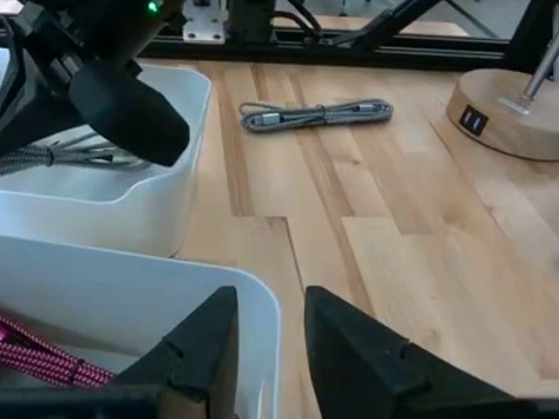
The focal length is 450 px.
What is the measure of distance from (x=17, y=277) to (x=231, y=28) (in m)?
0.443

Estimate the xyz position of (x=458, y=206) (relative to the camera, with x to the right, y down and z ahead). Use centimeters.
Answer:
(15.7, -0.2, 41.4)

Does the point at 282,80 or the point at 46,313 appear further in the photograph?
the point at 282,80

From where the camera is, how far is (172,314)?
0.224 m

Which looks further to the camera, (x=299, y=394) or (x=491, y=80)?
(x=491, y=80)

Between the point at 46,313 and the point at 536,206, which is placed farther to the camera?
the point at 536,206

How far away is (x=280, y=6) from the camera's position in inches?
24.59

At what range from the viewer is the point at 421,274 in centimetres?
34.3

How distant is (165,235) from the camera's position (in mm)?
303

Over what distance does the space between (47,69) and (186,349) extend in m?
0.240

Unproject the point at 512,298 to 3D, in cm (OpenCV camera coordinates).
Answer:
(16.8, 6.5, 34.1)

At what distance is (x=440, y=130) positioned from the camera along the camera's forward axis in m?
0.515

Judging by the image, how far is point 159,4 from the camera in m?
0.250

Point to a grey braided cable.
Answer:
[14, 158]

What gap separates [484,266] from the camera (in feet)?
1.186

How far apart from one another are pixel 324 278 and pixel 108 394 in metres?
0.297

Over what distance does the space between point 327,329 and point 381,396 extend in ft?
0.076

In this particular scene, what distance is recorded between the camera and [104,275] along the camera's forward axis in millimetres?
211
